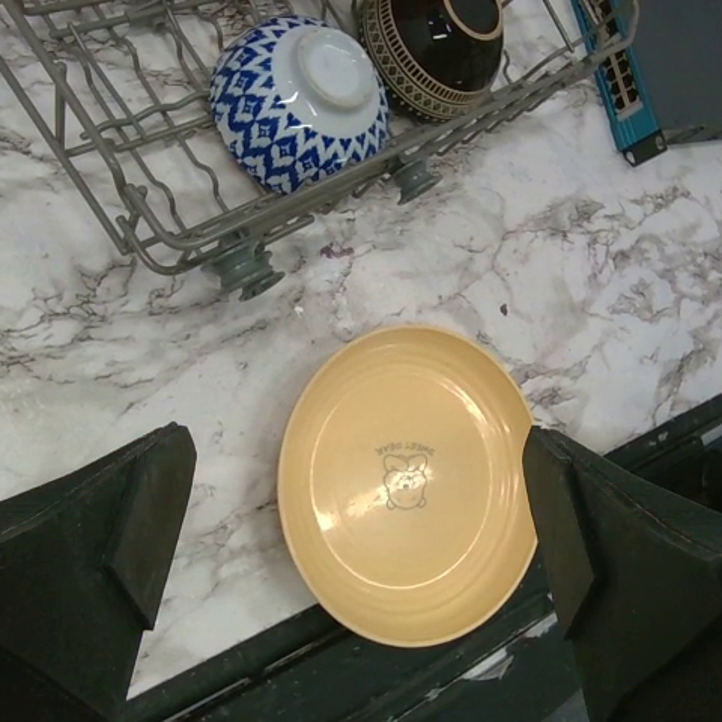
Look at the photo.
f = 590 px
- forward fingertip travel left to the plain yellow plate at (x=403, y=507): 0.10 m
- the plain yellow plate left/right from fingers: right: 0.02 m
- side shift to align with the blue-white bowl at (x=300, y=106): left: 0.04 m
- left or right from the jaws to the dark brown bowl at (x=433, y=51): right
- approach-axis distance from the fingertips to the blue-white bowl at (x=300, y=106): 0.24 m
